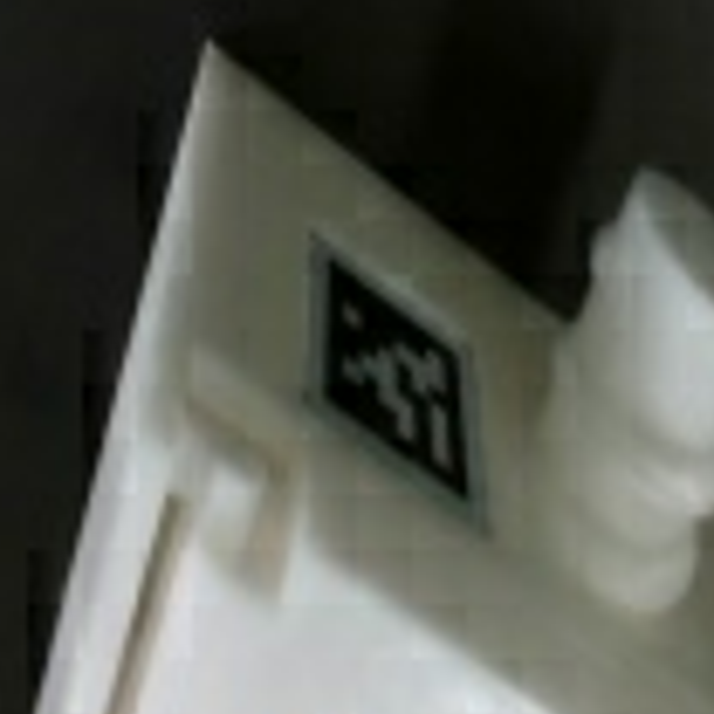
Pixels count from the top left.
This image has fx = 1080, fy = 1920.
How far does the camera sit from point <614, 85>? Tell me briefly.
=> The depth at point <614, 85> is 6.3 inches.
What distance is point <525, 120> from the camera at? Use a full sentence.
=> Relative to the camera, point <525, 120> sits at a depth of 6.4 inches.
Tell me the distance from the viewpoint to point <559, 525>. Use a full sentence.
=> The estimated depth of point <559, 525> from the camera is 5.4 inches.
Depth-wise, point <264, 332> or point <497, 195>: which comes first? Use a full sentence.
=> Between point <264, 332> and point <497, 195>, the one that comes first in depth is point <264, 332>.
